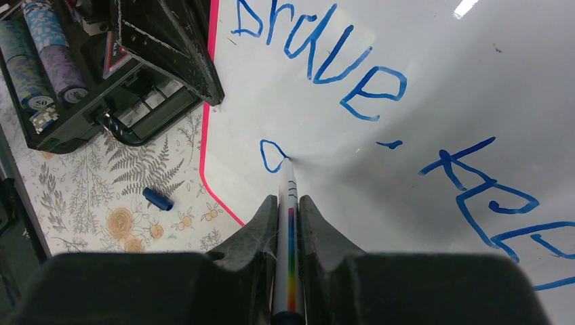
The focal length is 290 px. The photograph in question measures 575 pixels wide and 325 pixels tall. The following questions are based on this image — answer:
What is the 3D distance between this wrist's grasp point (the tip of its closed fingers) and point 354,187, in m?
0.046

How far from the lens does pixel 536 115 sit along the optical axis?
100 millimetres

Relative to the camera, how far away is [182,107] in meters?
0.363

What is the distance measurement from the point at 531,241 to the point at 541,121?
0.054 meters

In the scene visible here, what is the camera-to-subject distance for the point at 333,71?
144 millimetres

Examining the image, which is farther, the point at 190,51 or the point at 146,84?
the point at 146,84

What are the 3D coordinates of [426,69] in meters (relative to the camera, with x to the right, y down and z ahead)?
(0.054, -0.038, 0.116)

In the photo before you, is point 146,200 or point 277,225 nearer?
point 277,225

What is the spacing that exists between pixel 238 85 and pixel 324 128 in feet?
0.231

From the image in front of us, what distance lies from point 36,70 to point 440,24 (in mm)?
476

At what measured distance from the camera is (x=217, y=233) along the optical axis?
0.340 m

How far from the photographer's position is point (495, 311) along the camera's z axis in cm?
3.0

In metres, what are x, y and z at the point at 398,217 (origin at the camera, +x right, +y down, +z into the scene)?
(0.060, 0.029, 0.163)

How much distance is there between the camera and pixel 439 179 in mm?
135

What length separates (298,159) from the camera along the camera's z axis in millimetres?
195

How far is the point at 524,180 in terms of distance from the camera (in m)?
0.112

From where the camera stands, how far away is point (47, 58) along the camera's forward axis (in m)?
0.359

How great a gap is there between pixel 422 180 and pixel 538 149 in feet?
0.153

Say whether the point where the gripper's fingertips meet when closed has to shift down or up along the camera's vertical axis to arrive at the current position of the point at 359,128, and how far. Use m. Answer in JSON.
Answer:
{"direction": "up", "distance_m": 0.037}

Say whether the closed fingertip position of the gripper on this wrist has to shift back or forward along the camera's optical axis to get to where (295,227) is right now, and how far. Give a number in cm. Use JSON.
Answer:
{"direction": "back", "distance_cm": 3.0}

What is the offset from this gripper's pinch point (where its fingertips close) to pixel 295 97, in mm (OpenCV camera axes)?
(4, -58, 20)

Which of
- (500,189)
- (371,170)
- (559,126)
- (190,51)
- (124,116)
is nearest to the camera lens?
(559,126)

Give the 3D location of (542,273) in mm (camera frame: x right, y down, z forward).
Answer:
(109, 47, 126)

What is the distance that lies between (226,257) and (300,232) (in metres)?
0.044

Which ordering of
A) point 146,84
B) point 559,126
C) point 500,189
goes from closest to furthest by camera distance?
1. point 559,126
2. point 500,189
3. point 146,84

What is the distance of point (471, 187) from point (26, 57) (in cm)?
51.7
